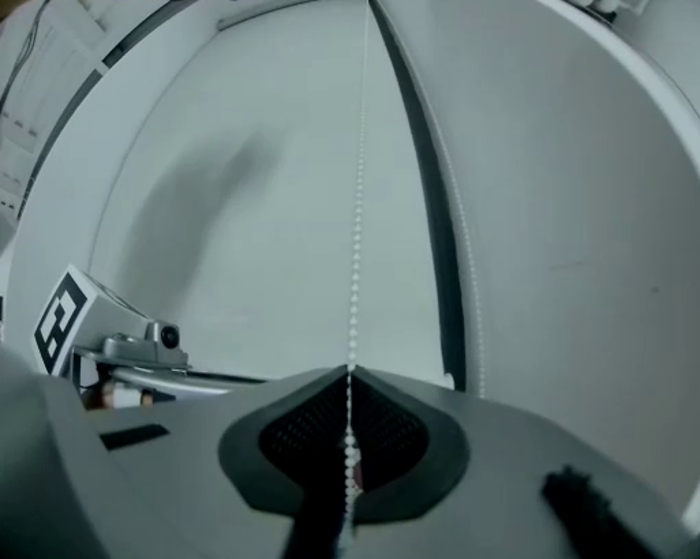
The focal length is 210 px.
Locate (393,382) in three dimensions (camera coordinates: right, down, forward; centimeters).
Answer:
(2.0, 4.8, 9.1)

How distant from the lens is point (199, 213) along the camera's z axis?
263 mm

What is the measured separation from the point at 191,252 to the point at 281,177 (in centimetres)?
17.0

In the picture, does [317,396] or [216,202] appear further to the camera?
[216,202]

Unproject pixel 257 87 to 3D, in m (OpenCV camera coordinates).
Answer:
(-0.197, -0.397, 0.306)

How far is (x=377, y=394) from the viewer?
85 millimetres

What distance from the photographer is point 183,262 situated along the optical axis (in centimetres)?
25.2

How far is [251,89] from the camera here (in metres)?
0.307

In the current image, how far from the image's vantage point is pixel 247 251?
9.66 inches

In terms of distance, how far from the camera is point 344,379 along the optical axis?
10.2 cm

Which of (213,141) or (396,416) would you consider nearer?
(396,416)

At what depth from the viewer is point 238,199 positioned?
0.851 feet

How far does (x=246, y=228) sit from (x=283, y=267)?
80 millimetres

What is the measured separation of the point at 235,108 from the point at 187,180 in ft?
0.588

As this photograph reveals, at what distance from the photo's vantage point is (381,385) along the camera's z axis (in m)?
0.089

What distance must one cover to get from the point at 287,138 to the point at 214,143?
0.148 m

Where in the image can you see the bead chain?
(351, 326)

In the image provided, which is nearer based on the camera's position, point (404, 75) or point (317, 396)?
point (317, 396)
